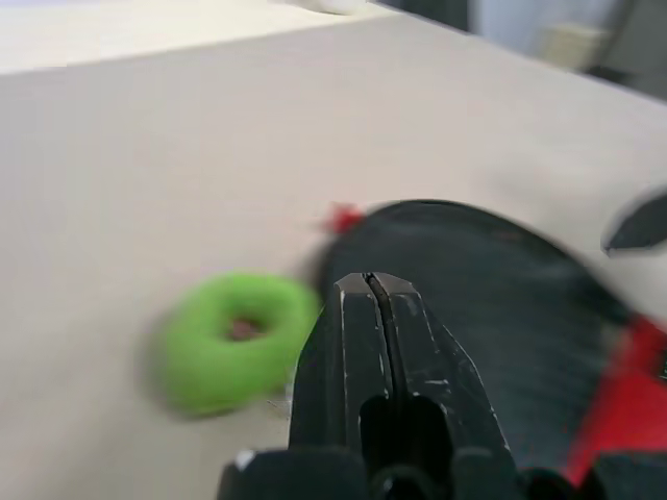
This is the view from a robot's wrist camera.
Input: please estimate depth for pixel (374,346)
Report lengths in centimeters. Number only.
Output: 7
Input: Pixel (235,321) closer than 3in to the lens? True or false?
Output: False.
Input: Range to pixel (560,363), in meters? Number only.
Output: 0.21
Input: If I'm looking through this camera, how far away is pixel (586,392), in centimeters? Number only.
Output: 20
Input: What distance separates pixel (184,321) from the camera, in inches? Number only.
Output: 7
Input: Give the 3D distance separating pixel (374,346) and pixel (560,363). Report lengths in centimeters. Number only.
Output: 18
